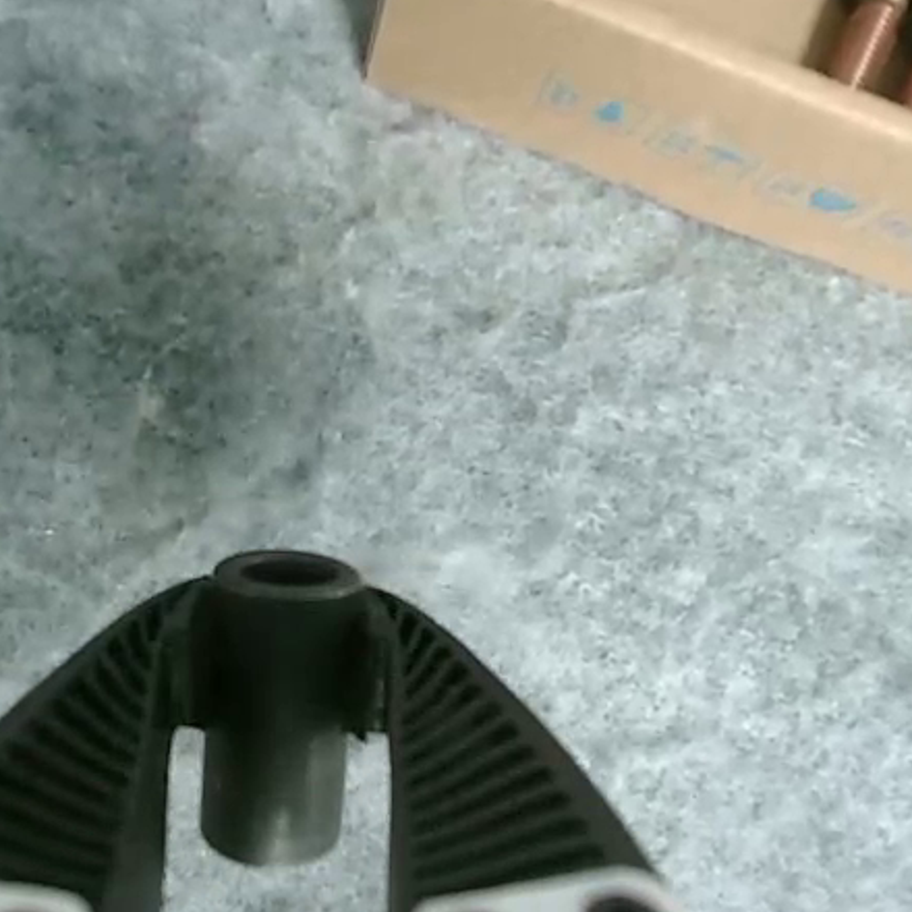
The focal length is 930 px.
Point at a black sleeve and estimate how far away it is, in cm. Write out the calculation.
Pixel: (272, 734)
Opposite edges: (269, 864), (301, 551)
Span in the image = sqrt((301 - 269)^2 + (864 - 551)^2) = 315 px
Actual span ≈ 4.1 cm
Depth = focal length * actual span / span in the image = 930 * 4.1 / 315 = 12.1 cm
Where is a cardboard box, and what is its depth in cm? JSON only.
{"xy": [641, 100], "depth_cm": 16.5}
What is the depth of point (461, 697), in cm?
10.4
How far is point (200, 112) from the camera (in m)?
0.189
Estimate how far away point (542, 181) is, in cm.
19.5
